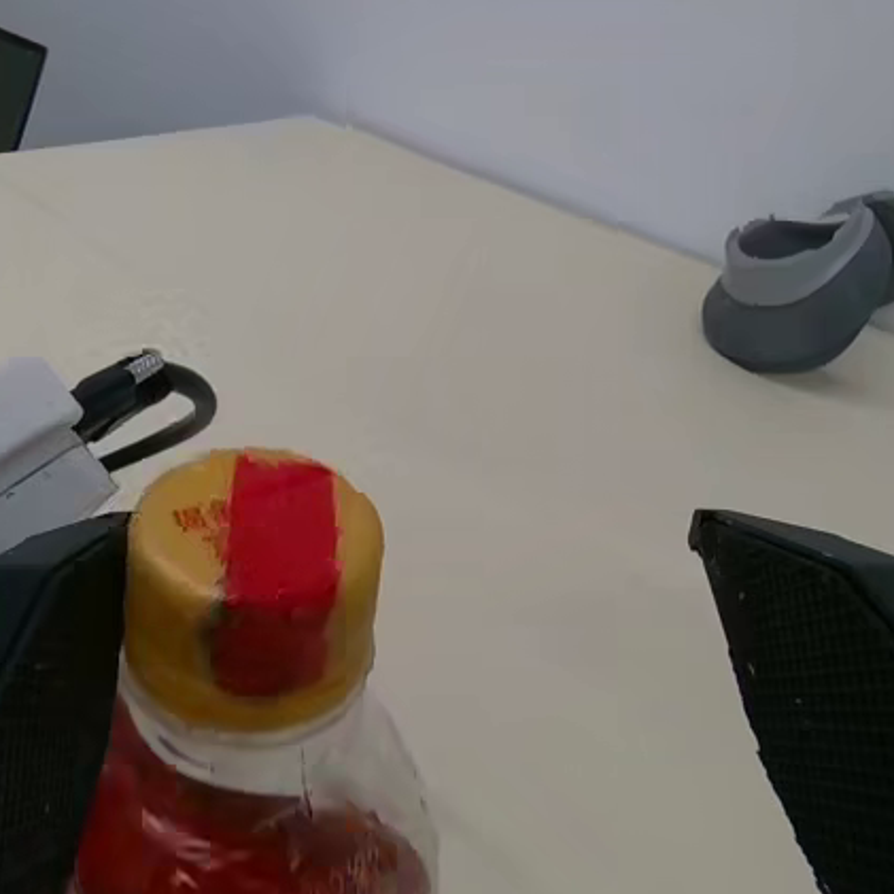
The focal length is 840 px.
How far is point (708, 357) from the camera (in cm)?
54.2
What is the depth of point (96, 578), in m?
0.085
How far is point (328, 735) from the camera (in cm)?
10.2
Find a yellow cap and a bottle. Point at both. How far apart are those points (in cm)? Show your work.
Yellow cap: at (253, 544), depth: about 9.1 cm
Bottle: at (258, 835), depth: about 10.4 cm
Gap in the image plane: about 3.8 cm
Depth gap = 10.4 - 9.1 = 1.3 cm
Straight-line distance = sqrt(gap in the image plane^2 + depth gap^2) = sqrt(3.8^2 + 1.3^2) = 4.0 cm
